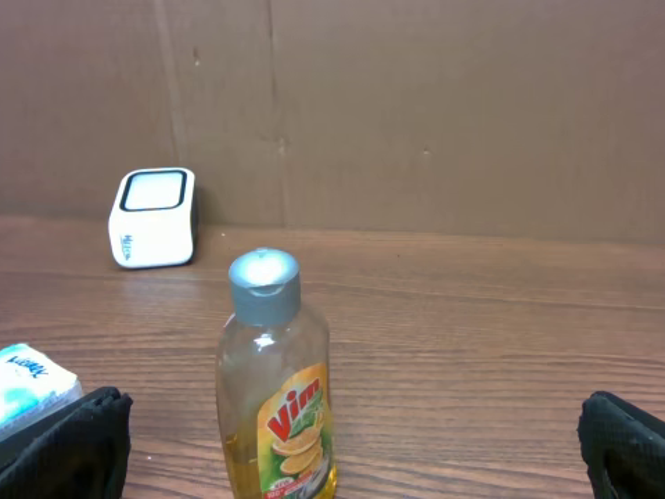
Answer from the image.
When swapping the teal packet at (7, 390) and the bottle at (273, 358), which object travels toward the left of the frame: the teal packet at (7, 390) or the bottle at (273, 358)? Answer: The bottle.
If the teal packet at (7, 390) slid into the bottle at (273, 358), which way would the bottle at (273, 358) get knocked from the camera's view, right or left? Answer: Right.
